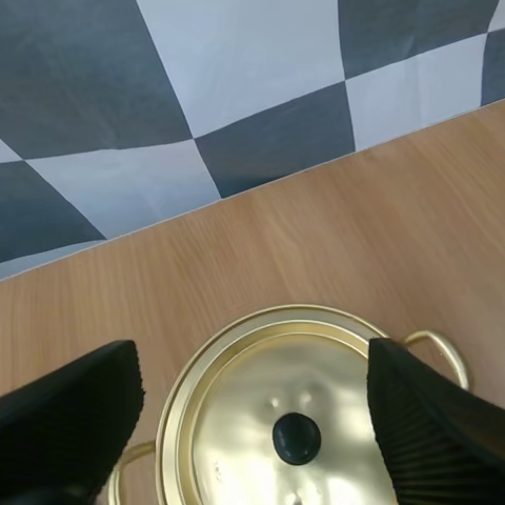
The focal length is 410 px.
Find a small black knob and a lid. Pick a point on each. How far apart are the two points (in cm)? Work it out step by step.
Small black knob: pixel (296, 433), depth ≈ 22.0 cm
Lid: pixel (235, 452), depth ≈ 25.1 cm
Offset in the image plane ≈ 4.6 cm
Depth offset = 25.1 - 22.0 = 3.1 cm
Total distance = √(offset in the image plane² + depth offset²) = √(4.6² + 3.1²) = 5.5 cm
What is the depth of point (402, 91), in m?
0.42
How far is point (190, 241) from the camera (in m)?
0.41
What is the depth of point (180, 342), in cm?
35.8
